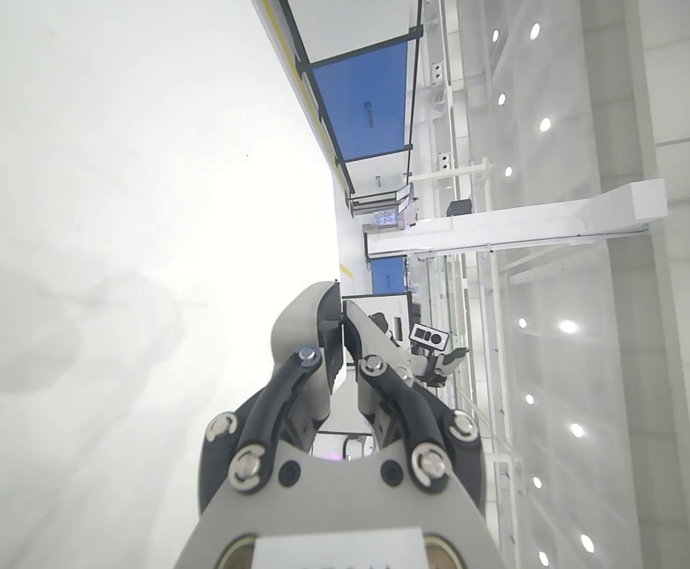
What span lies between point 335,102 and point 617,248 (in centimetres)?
310.7

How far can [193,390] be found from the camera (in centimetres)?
18.2

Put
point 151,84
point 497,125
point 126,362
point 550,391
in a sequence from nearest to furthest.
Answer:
point 126,362, point 151,84, point 550,391, point 497,125

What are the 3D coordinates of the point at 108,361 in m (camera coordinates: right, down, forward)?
(-0.123, 0.032, 0.129)

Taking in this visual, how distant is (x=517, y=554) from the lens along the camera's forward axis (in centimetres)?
346.0

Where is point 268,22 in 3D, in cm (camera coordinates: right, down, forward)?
(-44.1, -173.0, 146.6)

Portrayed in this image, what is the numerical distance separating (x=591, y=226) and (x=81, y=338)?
11.619 feet

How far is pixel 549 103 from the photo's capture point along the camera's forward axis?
283.7cm

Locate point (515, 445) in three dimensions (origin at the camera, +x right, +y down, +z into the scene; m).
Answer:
(2.715, 2.214, 3.708)

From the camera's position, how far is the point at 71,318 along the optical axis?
0.374 ft

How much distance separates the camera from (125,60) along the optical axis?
14.1 centimetres

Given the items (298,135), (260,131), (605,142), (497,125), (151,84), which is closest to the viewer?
(151,84)

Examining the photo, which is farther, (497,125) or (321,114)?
(497,125)

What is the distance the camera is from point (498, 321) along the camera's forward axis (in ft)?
13.221

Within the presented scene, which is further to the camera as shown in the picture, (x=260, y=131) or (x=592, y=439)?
(x=592, y=439)

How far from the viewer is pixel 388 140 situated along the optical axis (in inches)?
104.76

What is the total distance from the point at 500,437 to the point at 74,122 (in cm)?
530.7

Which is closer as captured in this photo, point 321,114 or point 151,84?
point 151,84

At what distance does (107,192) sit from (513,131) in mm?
4897

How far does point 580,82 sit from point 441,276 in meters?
2.968

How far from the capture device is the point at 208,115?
21.6 cm

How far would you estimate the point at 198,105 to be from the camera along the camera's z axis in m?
0.203

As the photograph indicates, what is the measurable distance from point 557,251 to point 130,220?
4.187m
